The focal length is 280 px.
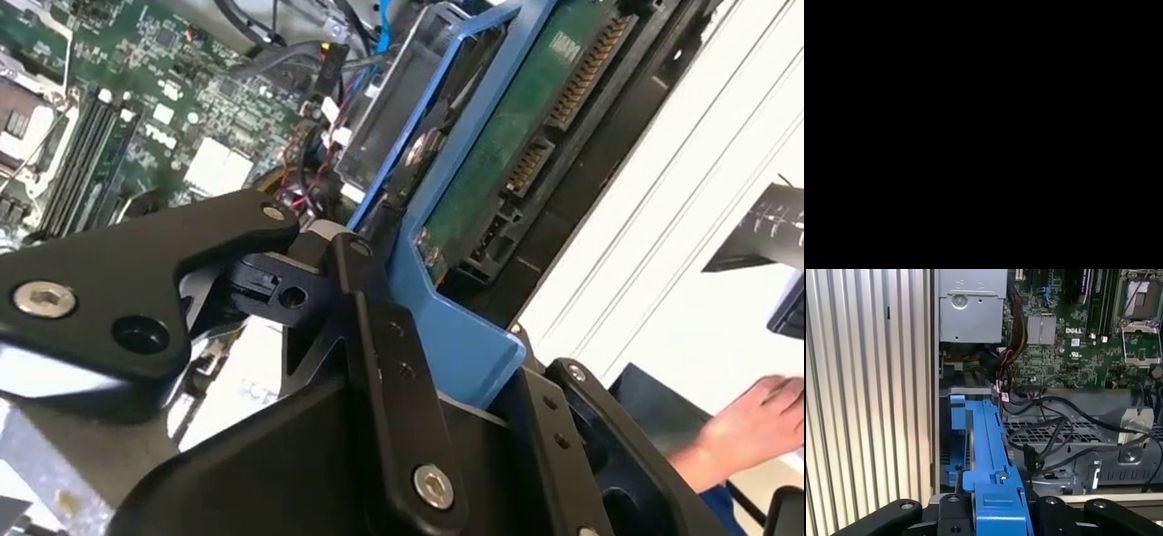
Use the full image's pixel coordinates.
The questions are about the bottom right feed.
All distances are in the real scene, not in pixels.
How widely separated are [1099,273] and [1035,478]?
0.318 m

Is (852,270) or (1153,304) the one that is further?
(1153,304)

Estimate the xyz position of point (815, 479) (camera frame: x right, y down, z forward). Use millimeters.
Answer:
(-313, 143, 497)

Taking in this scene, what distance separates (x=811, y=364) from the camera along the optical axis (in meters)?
0.444

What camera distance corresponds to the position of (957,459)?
0.386 metres

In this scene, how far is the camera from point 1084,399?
500 millimetres

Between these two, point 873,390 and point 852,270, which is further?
point 873,390

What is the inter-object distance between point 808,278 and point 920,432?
0.302 metres

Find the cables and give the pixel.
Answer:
[1055, 435]

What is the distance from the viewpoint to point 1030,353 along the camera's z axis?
0.452 meters

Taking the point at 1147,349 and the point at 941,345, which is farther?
the point at 1147,349

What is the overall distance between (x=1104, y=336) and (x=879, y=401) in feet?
1.255

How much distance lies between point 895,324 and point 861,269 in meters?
0.095

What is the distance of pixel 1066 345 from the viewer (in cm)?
45.5

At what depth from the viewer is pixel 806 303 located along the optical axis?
0.407 meters

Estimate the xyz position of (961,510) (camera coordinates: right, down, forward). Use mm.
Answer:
(-8, 39, 101)

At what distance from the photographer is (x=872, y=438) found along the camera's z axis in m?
0.492

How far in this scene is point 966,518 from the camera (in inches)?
3.76
